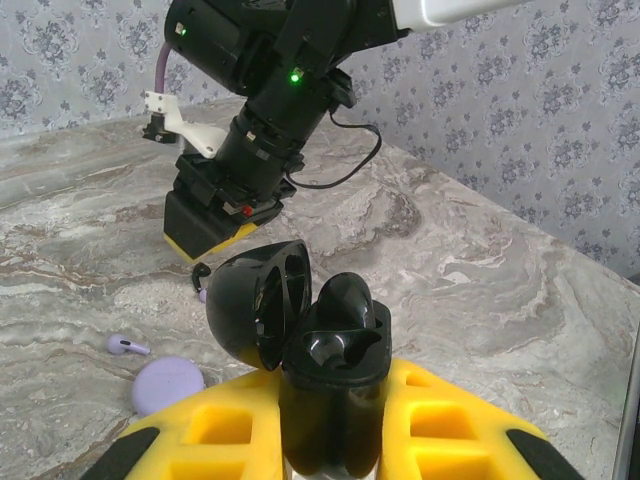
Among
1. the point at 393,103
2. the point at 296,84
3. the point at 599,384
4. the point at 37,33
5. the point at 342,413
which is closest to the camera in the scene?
the point at 342,413

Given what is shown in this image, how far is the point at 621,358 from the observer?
0.435 m

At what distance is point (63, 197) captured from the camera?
0.425m

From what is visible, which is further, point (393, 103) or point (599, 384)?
point (393, 103)

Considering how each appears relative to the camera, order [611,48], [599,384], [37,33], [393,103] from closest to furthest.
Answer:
[599,384] → [37,33] → [611,48] → [393,103]

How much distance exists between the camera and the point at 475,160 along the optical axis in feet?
2.352

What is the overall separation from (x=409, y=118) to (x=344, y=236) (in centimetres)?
39.6

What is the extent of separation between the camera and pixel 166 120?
312 mm

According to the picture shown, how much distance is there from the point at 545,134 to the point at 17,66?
75.2 centimetres

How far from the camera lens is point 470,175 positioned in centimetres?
73.3

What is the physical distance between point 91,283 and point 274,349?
0.344m

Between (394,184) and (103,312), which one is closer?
(103,312)

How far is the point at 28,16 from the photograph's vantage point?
45.8cm

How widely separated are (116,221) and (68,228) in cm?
4.5

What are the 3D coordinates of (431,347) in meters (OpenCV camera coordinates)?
(0.112, 0.105, 0.385)

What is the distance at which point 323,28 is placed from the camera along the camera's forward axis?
227mm

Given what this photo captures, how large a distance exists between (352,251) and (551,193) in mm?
410

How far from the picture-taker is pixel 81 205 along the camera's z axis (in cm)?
42.3

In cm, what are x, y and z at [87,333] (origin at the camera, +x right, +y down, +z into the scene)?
(-18.8, 7.6, 31.6)

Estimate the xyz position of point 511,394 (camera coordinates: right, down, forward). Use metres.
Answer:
(0.181, 0.144, 0.364)

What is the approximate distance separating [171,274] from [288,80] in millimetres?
223

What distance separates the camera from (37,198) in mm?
416
